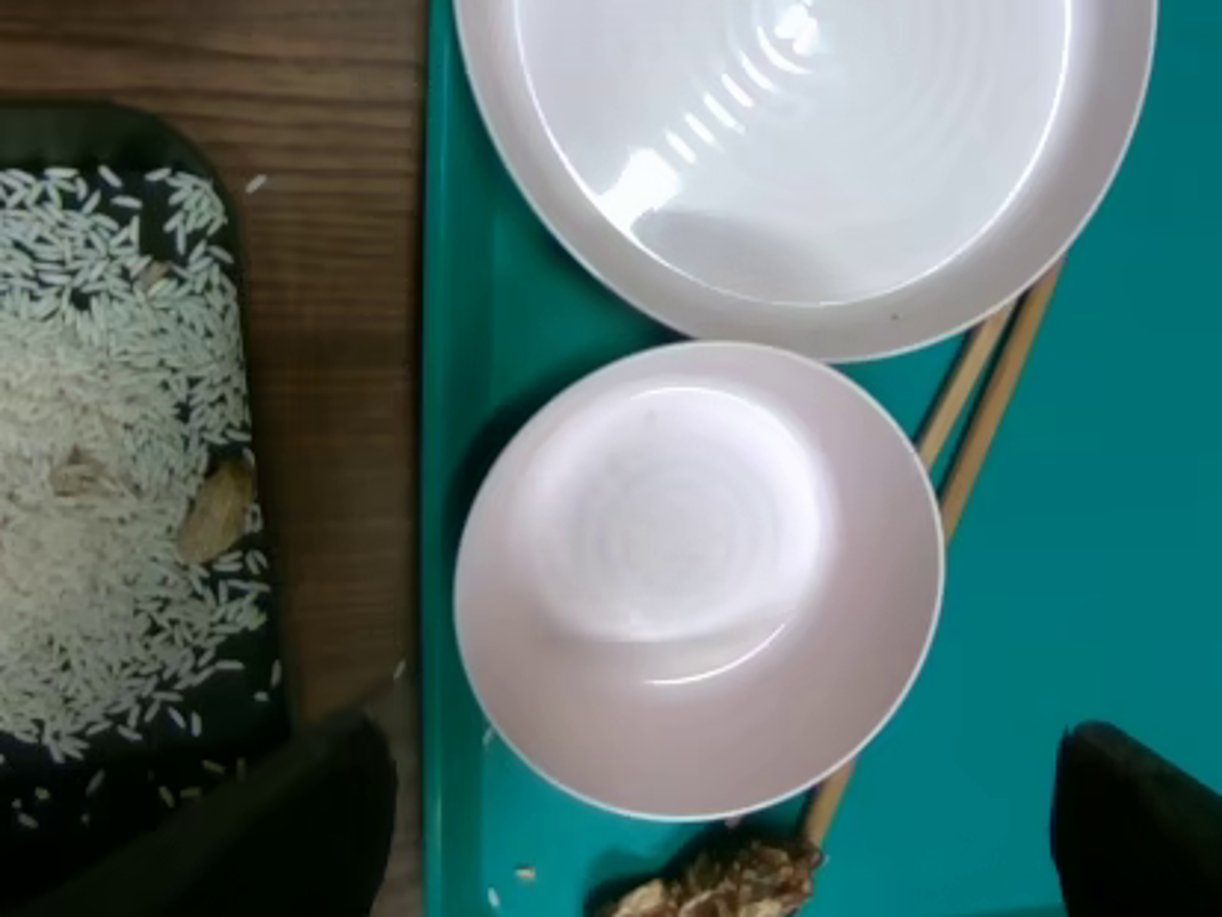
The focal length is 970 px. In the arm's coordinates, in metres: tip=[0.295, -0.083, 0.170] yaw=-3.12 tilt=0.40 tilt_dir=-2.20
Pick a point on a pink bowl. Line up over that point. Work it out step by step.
Pink bowl: pixel (699, 581)
Where the gripper would land: (569, 461)
Offset right in the image ≈ 0.036 m
Offset up in the image ≈ -0.038 m
Image right, in the arm's axes = (cos(yaw), sin(yaw)) = (cos(-3.12), sin(-3.12)) = (-1.000, -0.022)
Image up, in the arm's axes = (-sin(yaw), cos(yaw)) = (0.022, -1.000)
Move = offset right × image right + offset up × image up = 0.036 × (-1.000, -0.022) + (-0.038) × (0.022, -1.000) = (-0.037, 0.037) m
Goal = tip + move = (0.295, -0.083) + (-0.037, 0.037) = (0.258, -0.046) m
Length of the move = √((-0.037)² + 0.037²) = 0.052 m
Lined up before moving (within 0.02 m)? 0.052 ≥ 0.02, so no
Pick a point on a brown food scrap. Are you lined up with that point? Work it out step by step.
Brown food scrap: pixel (702, 888)
Where the gripper would land: (569, 461)
Offset right in the image ≈ 0.035 m
Offset up in the image ≈ -0.127 m
Image right, in the arm's axes = (cos(yaw), sin(yaw)) = (cos(-3.12), sin(-3.12)) = (-1.000, -0.022)
Image up, in the arm's axes = (-sin(yaw), cos(yaw)) = (0.022, -1.000)
Move = offset right × image right + offset up × image up = 0.035 × (-1.000, -0.022) + (-0.127) × (0.022, -1.000) = (-0.038, 0.126) m
Goal = tip + move = (0.295, -0.083) + (-0.038, 0.126) = (0.257, 0.043) m
Length of the move = √((-0.038)² + 0.126²) = 0.132 m
Lined up (within 0.02 m)? 0.132 ≥ 0.02, so no
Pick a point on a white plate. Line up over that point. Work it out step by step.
White plate: pixel (797, 90)
Where the gripper would land: (569, 461)
Offset right in the image ≈ 0.062 m
Offset up in the image ≈ 0.098 m
Image right, in the arm's axes = (cos(yaw), sin(yaw)) = (cos(-3.12), sin(-3.12)) = (-1.000, -0.022)
Image up, in the arm's axes = (-sin(yaw), cos(yaw)) = (0.022, -1.000)
Move = offset right × image right + offset up × image up = 0.062 × (-1.000, -0.022) + 0.098 × (0.022, -1.000) = (-0.060, -0.099) m
Goal = tip + move = (0.295, -0.083) + (-0.060, -0.099) = (0.235, -0.182) m
Length of the move = √((-0.060)² + (-0.099)²) = 0.116 m
Lined up before moving (within 0.02 m)? 0.116 ≥ 0.02, so no
